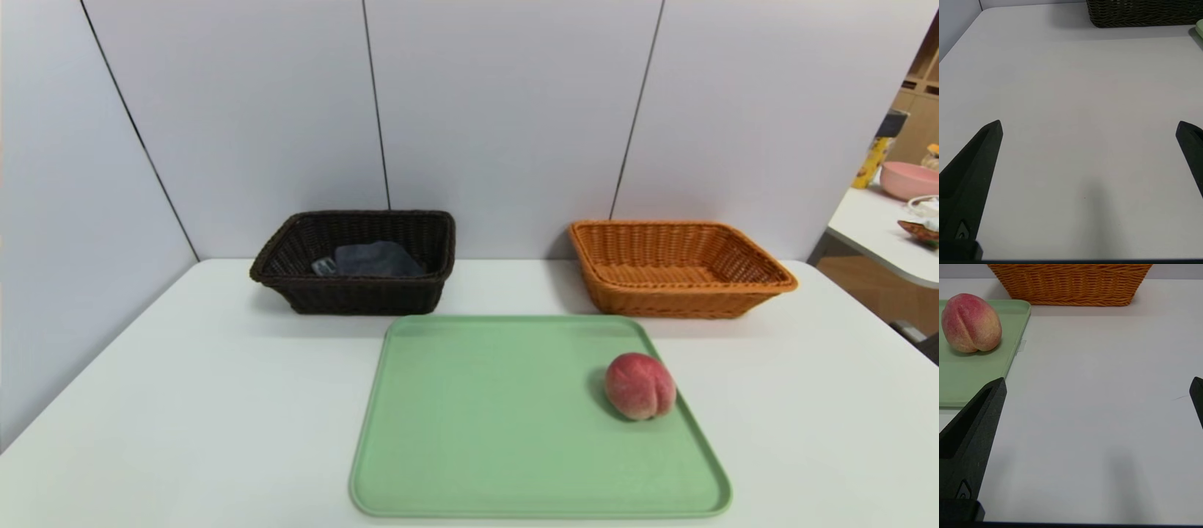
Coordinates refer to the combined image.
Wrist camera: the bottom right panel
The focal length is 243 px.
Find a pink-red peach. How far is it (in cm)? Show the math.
Position in the image: (971, 322)
Opposite edges: (941, 323), (1001, 323)
Apparent size = 1001 - 941 = 60 px
True size ≈ 7.1 cm
Distance = focal length * true size / apparent size = 243 * 7.1 / 60 = 28.8 cm
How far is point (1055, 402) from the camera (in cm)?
26.5
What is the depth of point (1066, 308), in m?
0.445
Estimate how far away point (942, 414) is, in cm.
25.1
